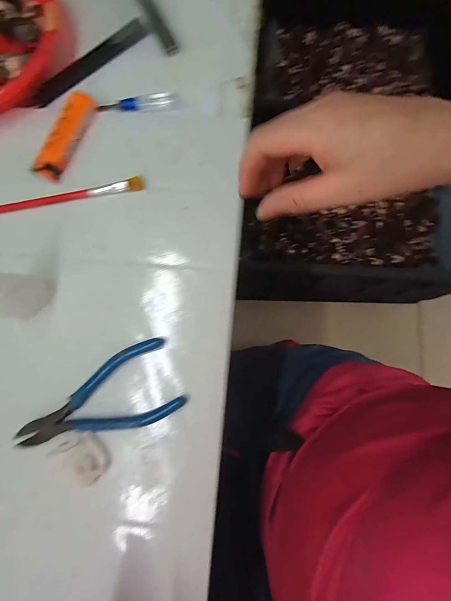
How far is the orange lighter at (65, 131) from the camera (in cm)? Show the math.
Edges: (87, 94), (42, 177)
True size across the line of sight ≈ 8.1 cm
Apparent size = √((87 − 42)² + (177 − 94)²) = 94 px
Focal length ≈ 320 px
Depth = focal length × true size / apparent size = 320 × 8.1 / 94 = 27.6 cm
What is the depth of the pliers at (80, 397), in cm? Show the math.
Edges: (16, 444), (164, 339)
True size across the line of sight ≈ 13.7 cm
Apparent size = √((164 − 16)² + (444 − 339)²) = 181 px
Depth = focal length × true size / apparent size = 320 × 13.7 / 181 = 24.2 cm
